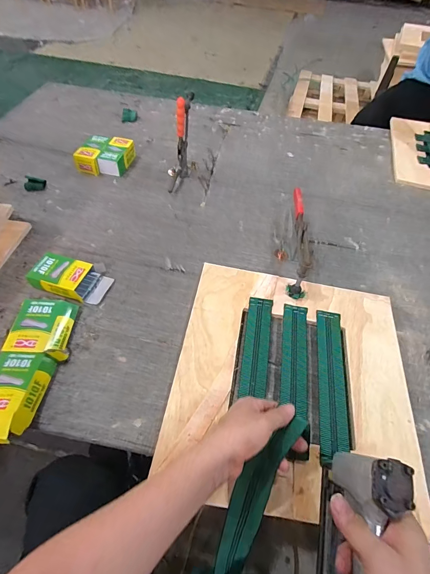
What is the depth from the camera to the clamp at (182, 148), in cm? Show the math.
Edges: (183, 97), (175, 191)
True size across the view ~ 25.8 cm
Size in pixels = sqrt((183 - 175)**2 + (191 - 97)**2) = 94 px
Focal length ~ 320 px
Distance from the camera = focal length * true size / size in pixels = 320 * 25.8 / 94 = 87.8 cm
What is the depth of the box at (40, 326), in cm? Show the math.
Edges: (3, 342), (69, 355)
True size across the view ~ 12.5 cm
Size in pixels = sqrt((69 - 3)**2 + (355 - 342)**2) = 67 px
Distance from the camera = focal length * true size / size in pixels = 320 * 12.5 / 67 = 59.7 cm
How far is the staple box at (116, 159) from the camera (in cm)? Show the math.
Edges: (116, 136), (116, 176)
True size across the view ~ 11.7 cm
Size in pixels = 176 - 136 = 40 px
Distance from the camera = focal length * true size / size in pixels = 320 * 11.7 / 40 = 93.6 cm
